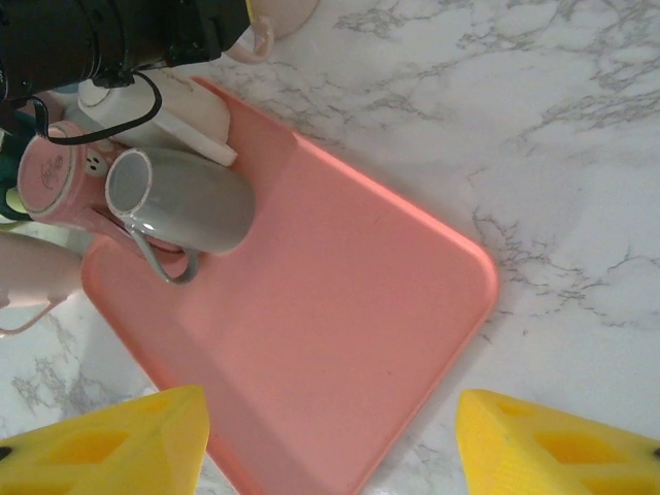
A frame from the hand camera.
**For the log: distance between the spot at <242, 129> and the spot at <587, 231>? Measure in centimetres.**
29.9 cm

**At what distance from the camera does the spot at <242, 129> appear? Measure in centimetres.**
38.9 cm

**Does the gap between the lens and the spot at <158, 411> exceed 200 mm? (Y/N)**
N

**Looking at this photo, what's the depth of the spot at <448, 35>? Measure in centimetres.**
31.2 cm

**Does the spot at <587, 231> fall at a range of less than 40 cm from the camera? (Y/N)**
Y

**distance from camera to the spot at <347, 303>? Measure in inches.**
12.4 in

